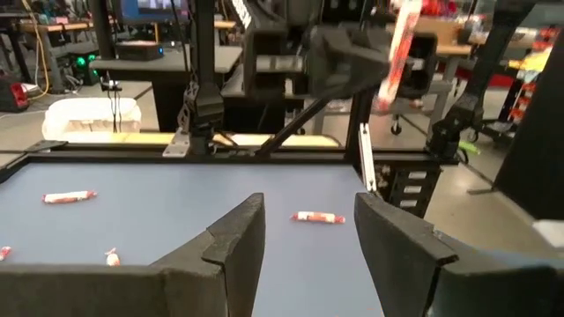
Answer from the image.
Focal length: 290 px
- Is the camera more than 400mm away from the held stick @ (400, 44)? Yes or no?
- no
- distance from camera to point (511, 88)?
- Depth: 2870mm.
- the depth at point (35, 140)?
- About 2558mm from the camera.
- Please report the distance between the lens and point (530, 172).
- Close to 1849mm.
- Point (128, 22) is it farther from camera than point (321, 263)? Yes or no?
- yes
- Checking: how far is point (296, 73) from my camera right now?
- Point (296, 73) sits about 258mm away.
